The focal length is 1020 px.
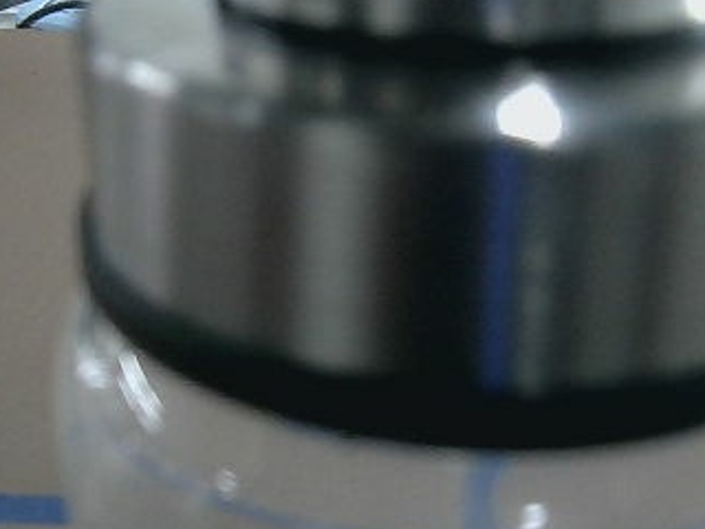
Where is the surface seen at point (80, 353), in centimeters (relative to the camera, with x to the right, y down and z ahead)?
(-8.4, 2.7, 31.3)

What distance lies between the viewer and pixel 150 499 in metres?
0.254

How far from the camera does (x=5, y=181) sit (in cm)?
42.3

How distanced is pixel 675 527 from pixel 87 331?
181mm

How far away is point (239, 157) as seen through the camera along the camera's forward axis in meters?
0.280

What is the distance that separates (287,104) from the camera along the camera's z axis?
0.279 m

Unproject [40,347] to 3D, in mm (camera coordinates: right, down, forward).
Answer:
(-98, 26, 318)

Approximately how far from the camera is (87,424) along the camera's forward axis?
28.2 cm

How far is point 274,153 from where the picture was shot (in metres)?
0.275

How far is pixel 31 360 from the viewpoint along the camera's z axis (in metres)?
0.312

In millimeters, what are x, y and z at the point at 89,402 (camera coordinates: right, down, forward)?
(-75, 39, 291)

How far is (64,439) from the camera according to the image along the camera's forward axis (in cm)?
28.0

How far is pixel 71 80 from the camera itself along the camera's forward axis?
20.87 inches
